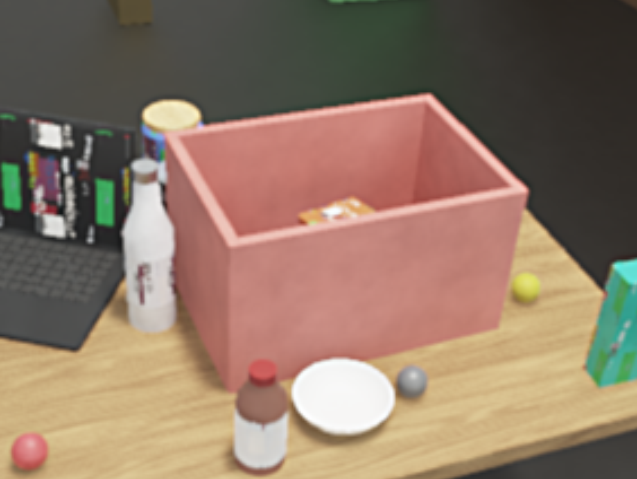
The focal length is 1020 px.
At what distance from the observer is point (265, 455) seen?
1116 mm

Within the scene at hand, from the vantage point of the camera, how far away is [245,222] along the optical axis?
1.418 meters

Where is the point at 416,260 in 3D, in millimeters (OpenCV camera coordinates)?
(119, 26, 1235)

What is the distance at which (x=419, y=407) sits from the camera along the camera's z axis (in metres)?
1.238

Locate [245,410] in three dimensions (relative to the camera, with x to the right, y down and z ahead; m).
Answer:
(-0.077, 0.181, 1.085)

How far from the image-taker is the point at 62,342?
1.282m

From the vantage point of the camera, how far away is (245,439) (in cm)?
110.8

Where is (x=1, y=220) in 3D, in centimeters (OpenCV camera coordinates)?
(-44.5, -2.7, 145.6)

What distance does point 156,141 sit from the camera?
4.806 feet

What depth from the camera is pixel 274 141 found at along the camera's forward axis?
1362 mm

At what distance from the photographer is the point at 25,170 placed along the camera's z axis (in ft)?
4.634

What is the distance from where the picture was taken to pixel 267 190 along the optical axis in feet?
4.603
